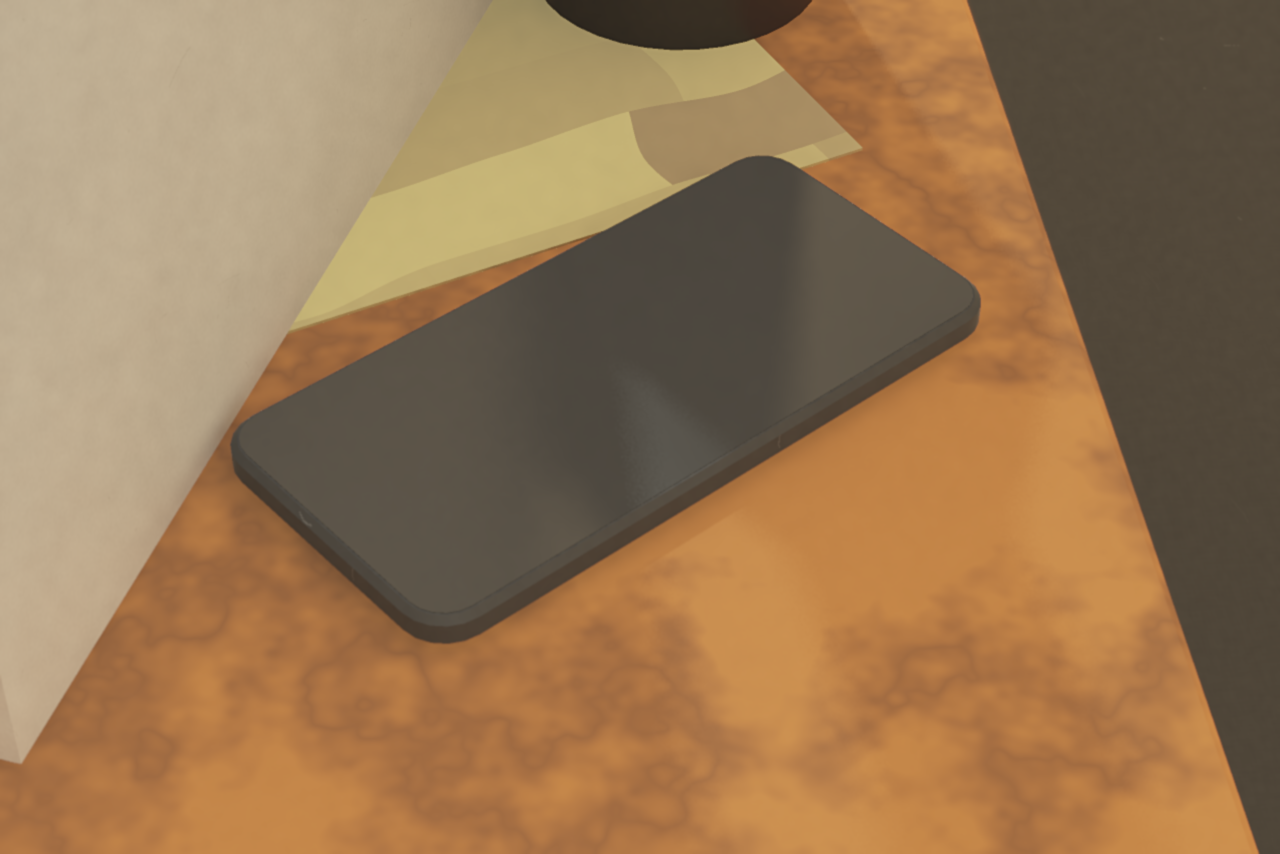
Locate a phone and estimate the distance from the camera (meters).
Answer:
(598, 394), 0.544 meters

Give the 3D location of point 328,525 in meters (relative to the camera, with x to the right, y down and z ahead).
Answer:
(-0.062, 0.020, 0.515)

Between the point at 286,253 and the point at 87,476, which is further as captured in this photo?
the point at 286,253

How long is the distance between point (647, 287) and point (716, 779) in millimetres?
134

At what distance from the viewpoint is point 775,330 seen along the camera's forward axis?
0.56 meters

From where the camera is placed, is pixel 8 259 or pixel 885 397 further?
pixel 885 397

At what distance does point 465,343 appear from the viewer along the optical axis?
556mm

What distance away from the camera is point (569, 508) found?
51.9cm

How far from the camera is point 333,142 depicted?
57.5 centimetres

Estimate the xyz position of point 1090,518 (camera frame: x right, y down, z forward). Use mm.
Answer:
(93, 19, 531)

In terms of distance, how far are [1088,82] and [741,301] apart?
5.329ft

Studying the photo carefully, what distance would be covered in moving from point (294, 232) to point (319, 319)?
0.88 inches

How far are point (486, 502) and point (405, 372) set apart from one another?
0.144ft

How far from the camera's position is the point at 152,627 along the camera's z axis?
1.659ft

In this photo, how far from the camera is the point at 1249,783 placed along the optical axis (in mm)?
1579

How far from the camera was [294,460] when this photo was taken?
528 mm

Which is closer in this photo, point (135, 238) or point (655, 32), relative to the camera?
point (135, 238)

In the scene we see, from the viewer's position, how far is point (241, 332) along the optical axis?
54.4 centimetres
